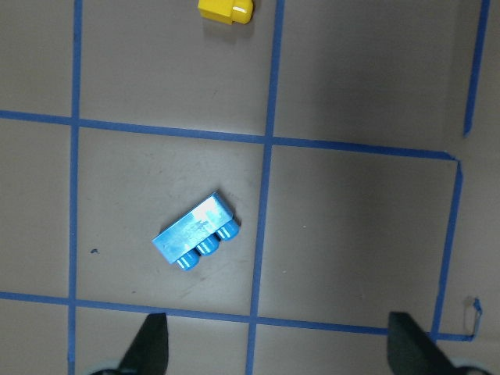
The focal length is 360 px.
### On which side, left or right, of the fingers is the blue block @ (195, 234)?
left

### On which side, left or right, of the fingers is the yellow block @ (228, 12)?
left

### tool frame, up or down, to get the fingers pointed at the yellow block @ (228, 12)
up

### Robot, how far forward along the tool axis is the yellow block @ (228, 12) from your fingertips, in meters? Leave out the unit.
0.266

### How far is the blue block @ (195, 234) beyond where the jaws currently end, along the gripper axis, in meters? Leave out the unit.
0.271

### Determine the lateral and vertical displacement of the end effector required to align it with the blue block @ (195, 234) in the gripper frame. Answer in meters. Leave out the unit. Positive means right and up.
(-0.082, -0.028)

